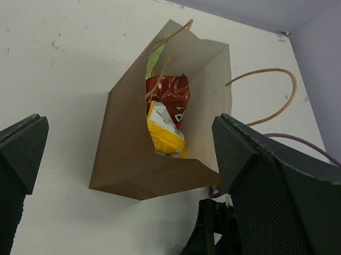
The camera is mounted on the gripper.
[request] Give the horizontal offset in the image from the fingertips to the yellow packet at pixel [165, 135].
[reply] 4.3cm to the right.
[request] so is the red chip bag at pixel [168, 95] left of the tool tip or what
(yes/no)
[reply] No.
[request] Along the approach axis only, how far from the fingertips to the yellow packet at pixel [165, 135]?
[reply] 14.9cm.
